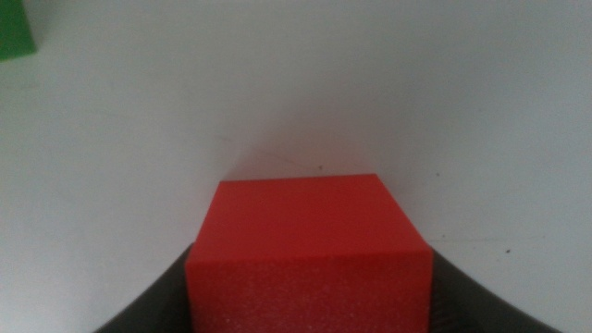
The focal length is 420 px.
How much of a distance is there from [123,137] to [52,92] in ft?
0.067

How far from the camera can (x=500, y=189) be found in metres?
0.128

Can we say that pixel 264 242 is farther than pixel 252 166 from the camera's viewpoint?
No

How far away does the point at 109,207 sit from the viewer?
12.2cm

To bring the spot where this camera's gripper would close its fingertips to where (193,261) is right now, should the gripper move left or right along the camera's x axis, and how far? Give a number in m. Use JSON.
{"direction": "left", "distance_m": 0.025}

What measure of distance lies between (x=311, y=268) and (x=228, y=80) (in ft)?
0.183

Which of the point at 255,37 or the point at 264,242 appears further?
the point at 255,37

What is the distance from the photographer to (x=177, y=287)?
0.298ft

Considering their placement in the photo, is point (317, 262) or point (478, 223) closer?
point (317, 262)

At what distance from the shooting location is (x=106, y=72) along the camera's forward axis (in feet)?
0.356

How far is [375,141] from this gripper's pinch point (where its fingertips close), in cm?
4.1

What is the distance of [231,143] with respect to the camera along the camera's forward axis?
0.117 meters

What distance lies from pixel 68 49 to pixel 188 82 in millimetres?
30

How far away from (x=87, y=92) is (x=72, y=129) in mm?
11

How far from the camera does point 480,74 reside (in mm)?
115

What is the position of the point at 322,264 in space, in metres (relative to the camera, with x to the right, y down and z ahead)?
(0.004, 0.019, 0.083)

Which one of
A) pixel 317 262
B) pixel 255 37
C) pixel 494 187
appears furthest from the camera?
pixel 494 187

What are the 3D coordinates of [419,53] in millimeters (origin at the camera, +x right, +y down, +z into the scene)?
(32, -31, 112)

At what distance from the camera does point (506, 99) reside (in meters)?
0.118

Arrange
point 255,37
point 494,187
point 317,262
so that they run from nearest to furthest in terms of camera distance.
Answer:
1. point 317,262
2. point 255,37
3. point 494,187

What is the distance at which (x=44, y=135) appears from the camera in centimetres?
11.4

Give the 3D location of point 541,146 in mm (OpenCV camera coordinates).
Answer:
(71, -6, 124)

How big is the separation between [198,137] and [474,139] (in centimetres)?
7.9

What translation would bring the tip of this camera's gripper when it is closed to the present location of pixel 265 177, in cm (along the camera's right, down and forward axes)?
(-1.4, -2.6, 0.3)

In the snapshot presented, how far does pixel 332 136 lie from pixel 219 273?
5.3cm

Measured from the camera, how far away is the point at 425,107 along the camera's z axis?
0.117m

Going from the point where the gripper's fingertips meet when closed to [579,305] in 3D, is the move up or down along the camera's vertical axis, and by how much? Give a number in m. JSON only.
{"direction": "down", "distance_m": 0.020}
